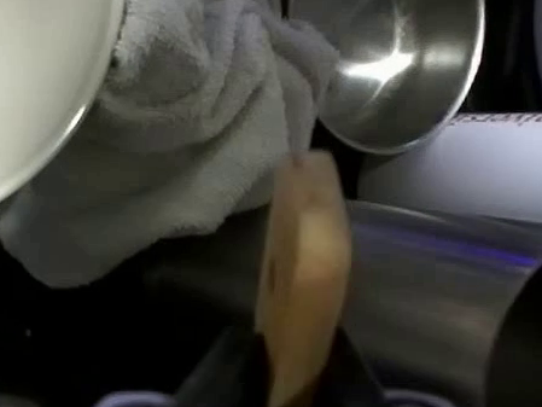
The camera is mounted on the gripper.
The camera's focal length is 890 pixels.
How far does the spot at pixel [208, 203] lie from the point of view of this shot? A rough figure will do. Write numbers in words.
thirty-one centimetres

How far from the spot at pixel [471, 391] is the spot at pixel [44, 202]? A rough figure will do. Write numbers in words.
seventeen centimetres

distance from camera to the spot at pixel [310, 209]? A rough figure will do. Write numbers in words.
fourteen centimetres

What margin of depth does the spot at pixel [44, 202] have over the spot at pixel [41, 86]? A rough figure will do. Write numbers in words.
four centimetres

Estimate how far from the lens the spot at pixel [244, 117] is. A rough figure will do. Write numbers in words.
thirty-one centimetres

